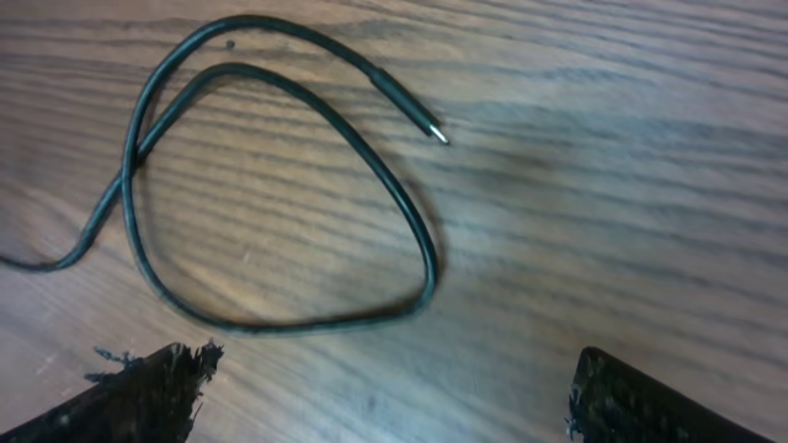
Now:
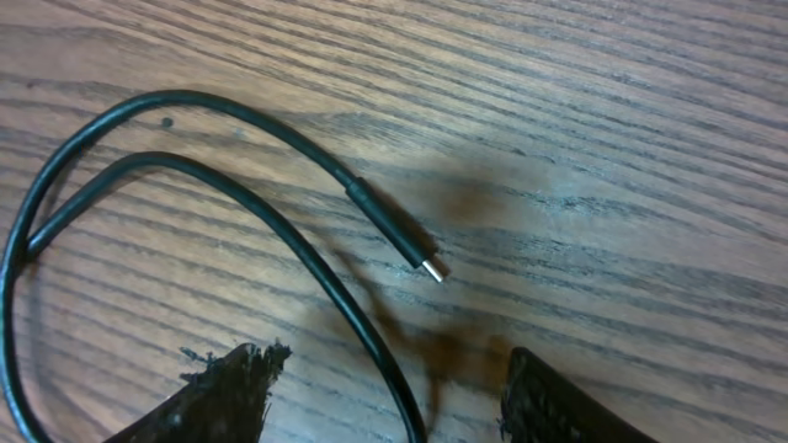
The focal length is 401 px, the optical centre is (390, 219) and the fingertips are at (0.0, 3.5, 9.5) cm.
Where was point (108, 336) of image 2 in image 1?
[199, 215]
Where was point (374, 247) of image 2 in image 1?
[395, 126]
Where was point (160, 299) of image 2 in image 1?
[235, 183]
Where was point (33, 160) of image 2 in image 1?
[134, 87]
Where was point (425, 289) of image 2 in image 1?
[436, 155]
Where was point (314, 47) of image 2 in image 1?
out of view
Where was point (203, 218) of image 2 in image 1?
[263, 117]
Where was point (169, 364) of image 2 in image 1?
[245, 232]
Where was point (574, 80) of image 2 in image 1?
out of view
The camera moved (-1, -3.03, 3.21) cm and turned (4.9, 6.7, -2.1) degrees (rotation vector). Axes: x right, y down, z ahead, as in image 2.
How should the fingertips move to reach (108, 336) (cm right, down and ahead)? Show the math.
In image 1: (199, 215)
Lens distortion: small
With the camera's turn undone = (199, 215) rotated by (-4.9, -6.7, 2.1) degrees = (137, 242)
Shift in y = 242 − 336 = -94 px
Pixels from centre = 242 − 219 = 23 px
Depth = (focal length × move down − pixels from centre × move ahead) ÷ shift = (401 × (-3.03) − 23 × 3.21) ÷ (-94) = (-1215.03 − 73.83) ÷ (-94) = -1288.86 ÷ (-94) = 13.7 cm
Right of the camera = (x − centre x) × depth ÷ focal length = (108 − 390) × 13.7 ÷ 401 = -9.6 cm
Down from the camera = (y − centre y) × depth ÷ focal length = (336 − 219) × 13.7 ÷ 401 = 4.0 cm
From the fingertips = (right, down, depth) − fingertips = (-9.6, 4.0, 13.7) − (0.0, 3.5, 9.5) = (-9.6, 0.5, 4.2) cm
If I closed now, would that point be between the fingertips? no
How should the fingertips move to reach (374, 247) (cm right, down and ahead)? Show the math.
In image 1: (395, 126)
Lens distortion: small
With the camera's turn undone = (395, 126) rotated by (-4.9, -6.7, 2.1) degrees = (351, 161)
Shift in y = 161 − 247 = -86 px
Pixels from centre = 161 − 219 = -58 px
Depth = (focal length × move down − pixels from centre × move ahead) ÷ shift = (401 × (-3.03) − (-58) × 3.21) ÷ (-86) = (-1215.03 − (-186.18)) ÷ (-86) = -1028.85 ÷ (-86) = 12.0 cm
Right of the camera = (x − centre x) × depth ÷ focal length = (374 − 390) × 12.0 ÷ 401 = -0.5 cm
Down from the camera = (y − centre y) × depth ÷ focal length = (247 − 219) × 12.0 ÷ 401 = 0.8 cm
From the fingertips = (right, down, depth) − fingertips = (-0.5, 0.8, 12.0) − (0.0, 3.5, 9.5) = (-0.5, -2.7, 2.5) cm
If I closed now, would that point be between the fingertips? no
